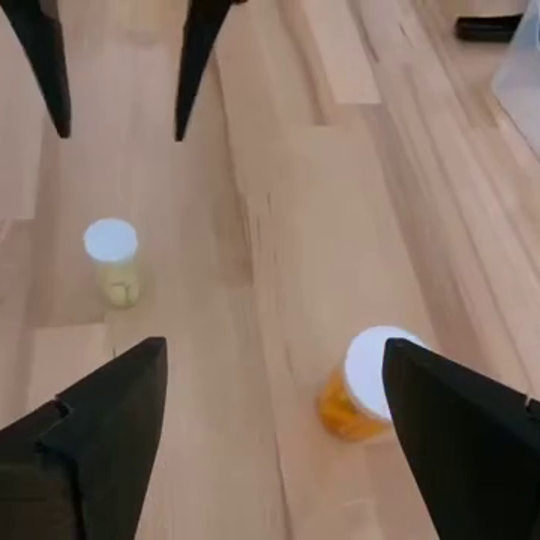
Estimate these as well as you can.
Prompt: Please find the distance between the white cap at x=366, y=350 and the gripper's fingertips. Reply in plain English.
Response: I'd put it at 13.1 centimetres.

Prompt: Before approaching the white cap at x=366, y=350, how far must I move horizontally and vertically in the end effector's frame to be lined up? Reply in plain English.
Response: The gripper should go 5.0 centimetres to the right and 5.8 centimetres down.

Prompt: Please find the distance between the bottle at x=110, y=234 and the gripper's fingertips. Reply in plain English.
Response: I'd put it at 16.4 centimetres.

